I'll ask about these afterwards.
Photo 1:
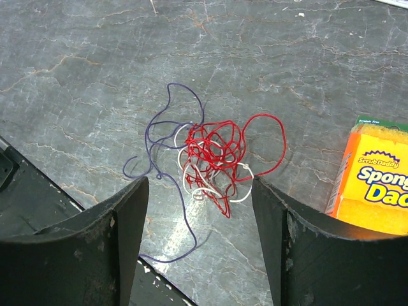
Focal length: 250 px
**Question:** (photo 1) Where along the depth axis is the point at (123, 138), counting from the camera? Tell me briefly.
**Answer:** 33.4 cm.

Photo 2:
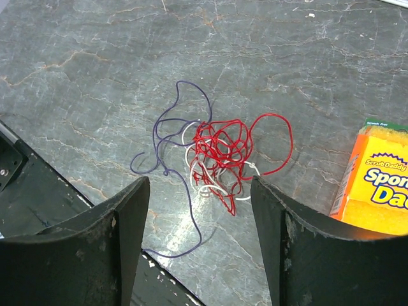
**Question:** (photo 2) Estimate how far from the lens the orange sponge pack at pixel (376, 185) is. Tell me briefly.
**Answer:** Close to 17.8 cm.

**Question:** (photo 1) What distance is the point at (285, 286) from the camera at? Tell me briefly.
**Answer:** Close to 9.3 cm.

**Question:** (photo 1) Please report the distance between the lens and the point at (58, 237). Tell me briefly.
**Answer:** Approximately 6.7 cm.

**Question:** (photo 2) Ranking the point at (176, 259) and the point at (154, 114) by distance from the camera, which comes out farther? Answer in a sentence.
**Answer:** The point at (154, 114) is farther.

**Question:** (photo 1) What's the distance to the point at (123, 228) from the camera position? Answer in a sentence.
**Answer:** That's 10.2 cm.

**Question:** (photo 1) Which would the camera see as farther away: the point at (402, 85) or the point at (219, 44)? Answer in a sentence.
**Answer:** The farther one is the point at (219, 44).

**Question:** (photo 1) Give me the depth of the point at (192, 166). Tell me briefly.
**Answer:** Depth: 29.1 cm.

